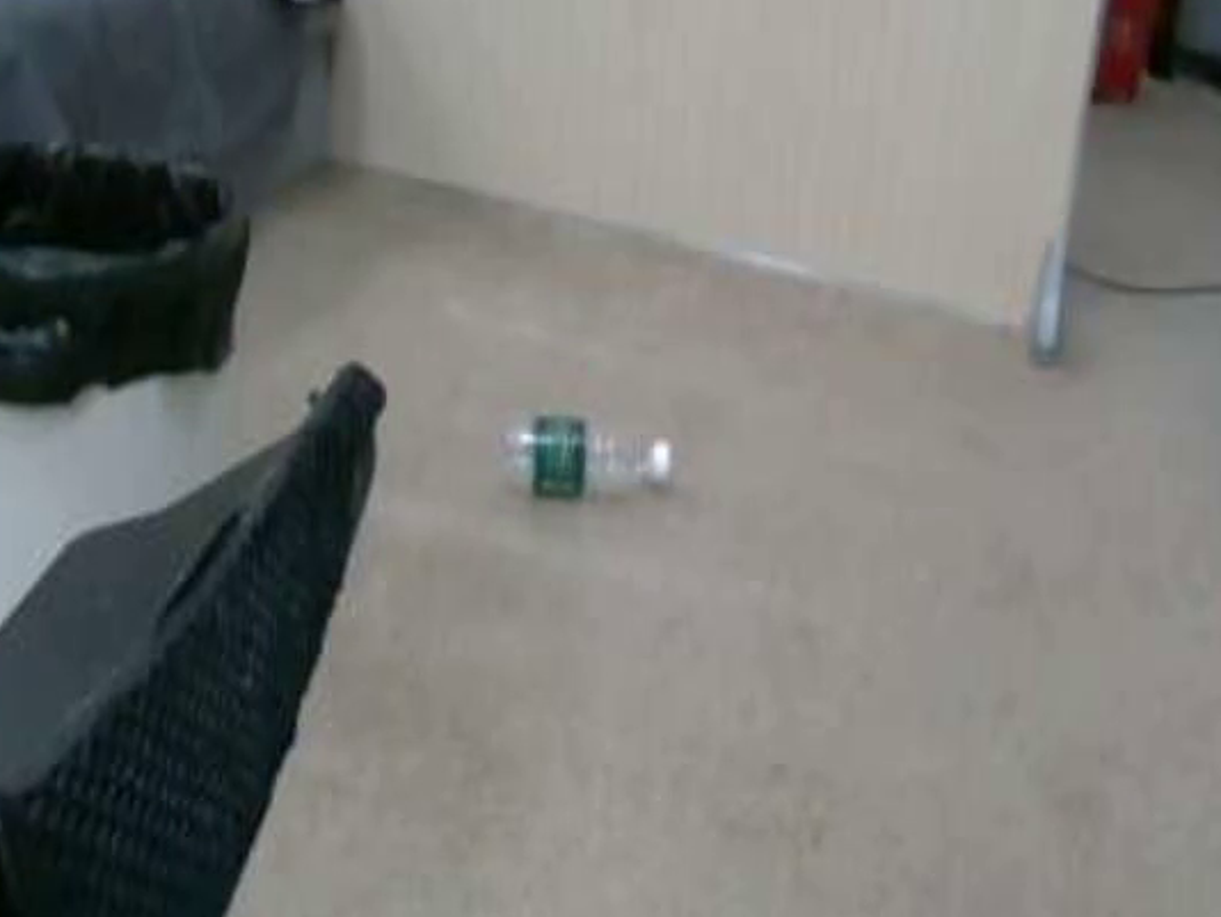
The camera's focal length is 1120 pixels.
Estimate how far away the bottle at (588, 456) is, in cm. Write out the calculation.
True size ≈ 17.0 cm
Edges: (506, 456), (673, 456)
Size in pixels = 673 - 506 = 167 px
Depth = focal length · true size / size in pixels = 1120 · 17.0 / 167 = 114.0 cm
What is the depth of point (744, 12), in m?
1.73
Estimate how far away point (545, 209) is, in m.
1.86
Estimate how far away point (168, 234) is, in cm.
89.5
